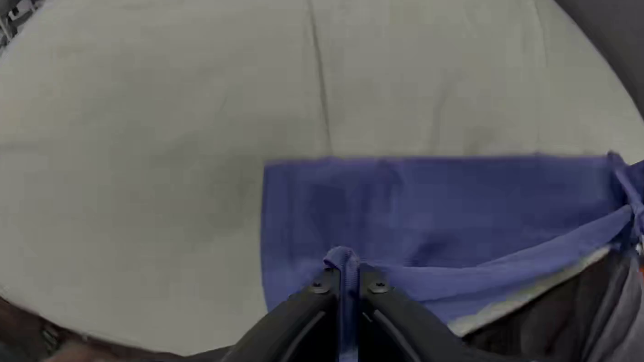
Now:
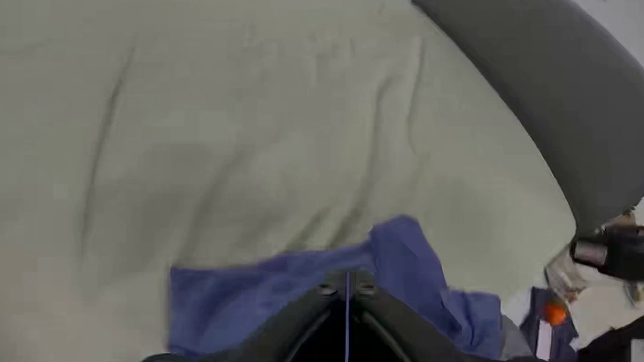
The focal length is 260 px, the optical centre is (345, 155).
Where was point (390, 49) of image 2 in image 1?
[514, 8]
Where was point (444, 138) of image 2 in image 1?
[574, 91]
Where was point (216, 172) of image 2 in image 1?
[434, 97]
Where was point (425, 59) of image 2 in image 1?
[542, 19]
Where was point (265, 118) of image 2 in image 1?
[453, 59]
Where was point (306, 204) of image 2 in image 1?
[503, 128]
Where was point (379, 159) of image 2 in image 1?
[538, 101]
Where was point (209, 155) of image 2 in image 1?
[424, 84]
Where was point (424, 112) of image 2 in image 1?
[556, 67]
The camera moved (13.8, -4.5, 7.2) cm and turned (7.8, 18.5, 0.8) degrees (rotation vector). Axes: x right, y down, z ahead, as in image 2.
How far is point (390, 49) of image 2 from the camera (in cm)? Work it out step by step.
Same point in image 1: (514, 8)
Lens distortion: too large to triangulate
Depth by eye ≈ 63.4 cm
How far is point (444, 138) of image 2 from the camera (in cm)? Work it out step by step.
Same point in image 1: (574, 91)
Lens distortion: too large to triangulate
Depth by eye ≈ 46.7 cm
